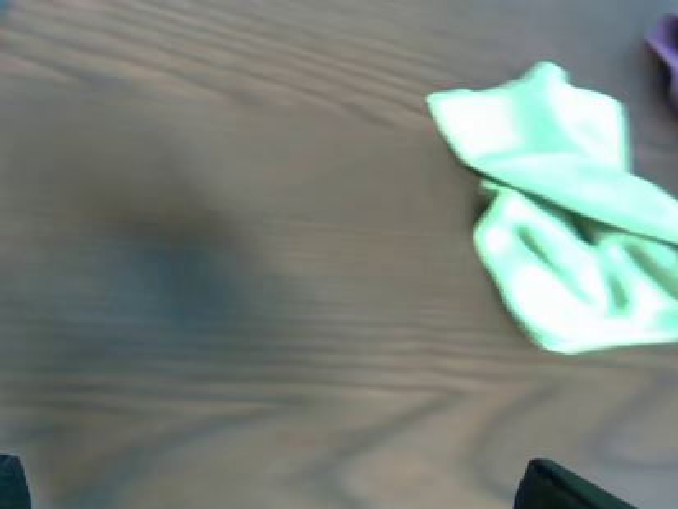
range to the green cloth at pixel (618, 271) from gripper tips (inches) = 13.7
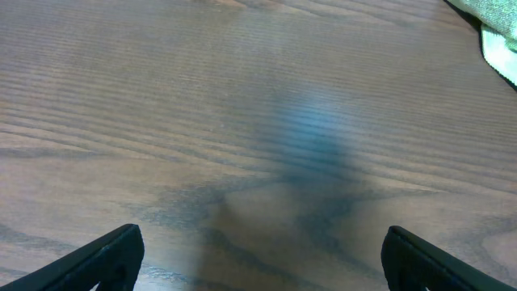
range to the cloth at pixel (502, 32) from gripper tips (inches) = 12.9
